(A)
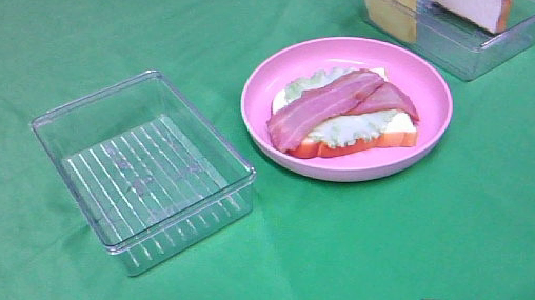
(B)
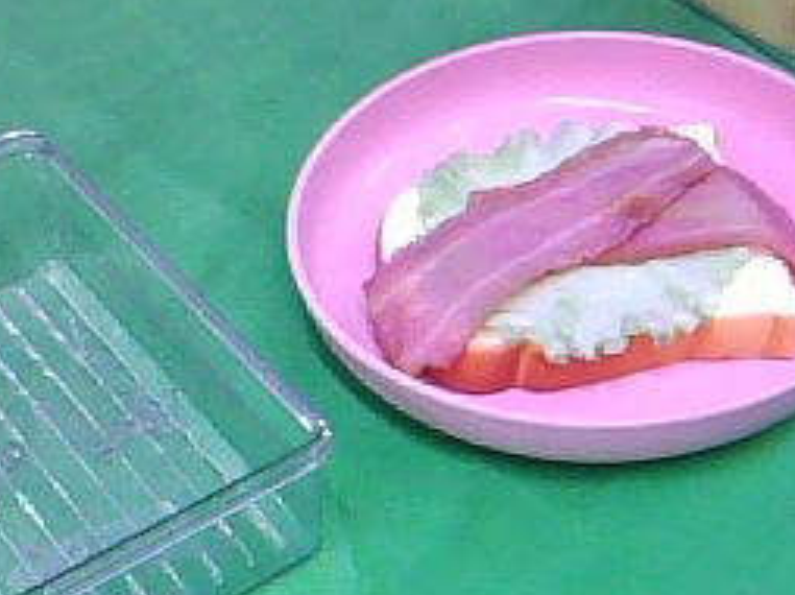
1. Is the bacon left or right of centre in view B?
right
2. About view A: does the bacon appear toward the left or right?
right
